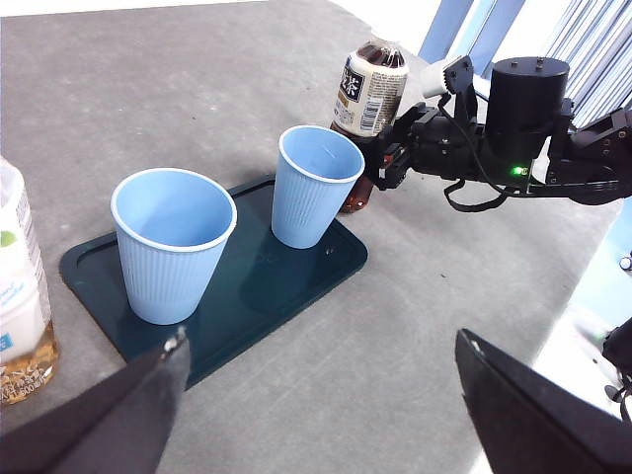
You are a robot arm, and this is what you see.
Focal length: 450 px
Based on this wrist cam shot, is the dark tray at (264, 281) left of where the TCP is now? yes
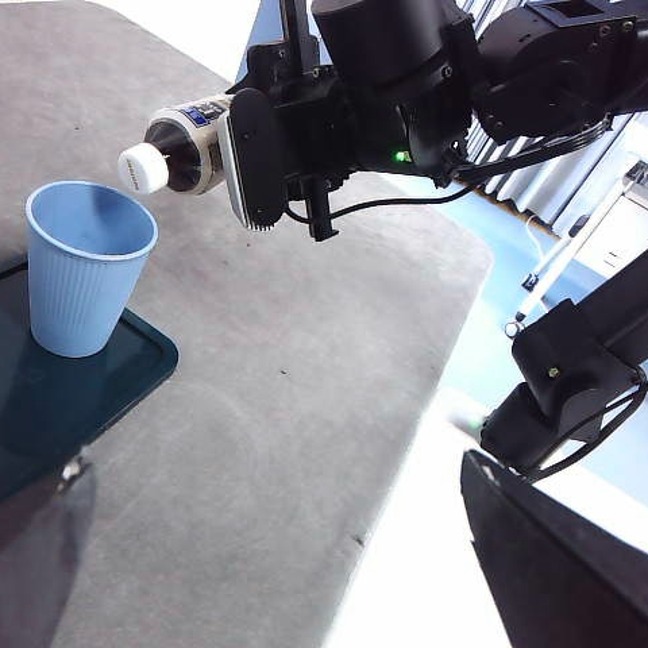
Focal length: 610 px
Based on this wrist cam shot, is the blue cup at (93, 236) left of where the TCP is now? yes
